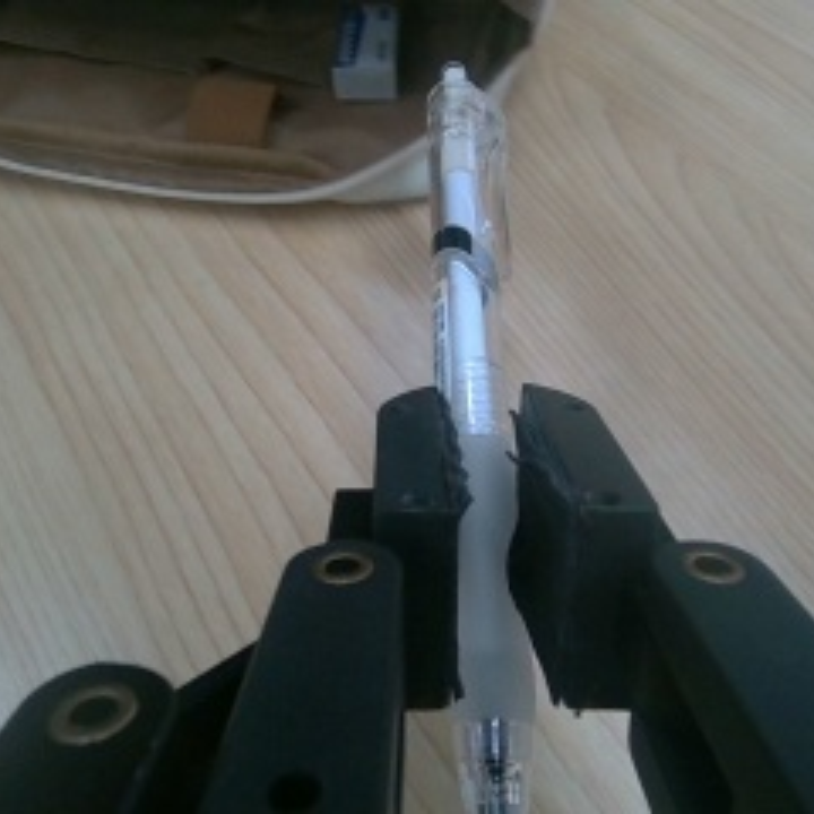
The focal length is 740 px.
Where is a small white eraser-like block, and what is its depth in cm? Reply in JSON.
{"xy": [364, 66], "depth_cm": 20.7}
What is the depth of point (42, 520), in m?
0.170
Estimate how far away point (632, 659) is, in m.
0.072
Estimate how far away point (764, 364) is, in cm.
16.9
